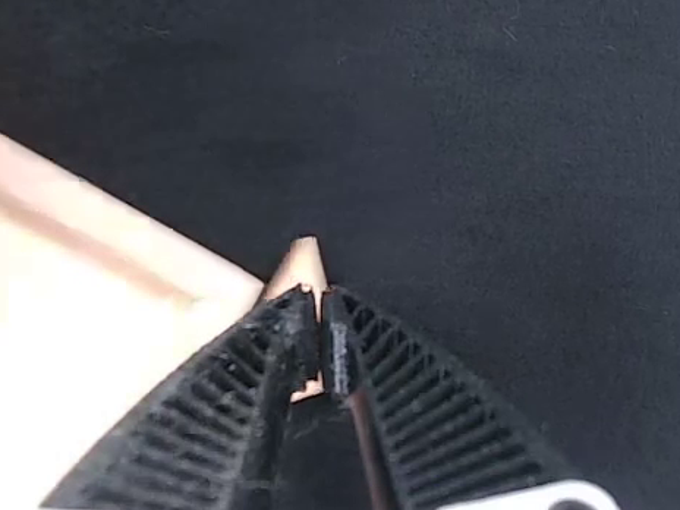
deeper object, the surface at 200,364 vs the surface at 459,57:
The surface at 459,57
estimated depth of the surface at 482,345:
17.5 cm
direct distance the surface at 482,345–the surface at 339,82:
7.8 cm
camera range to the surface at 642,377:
18.8 cm
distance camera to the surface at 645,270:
19.3 cm
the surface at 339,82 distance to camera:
17.1 cm
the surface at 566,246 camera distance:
18.6 cm
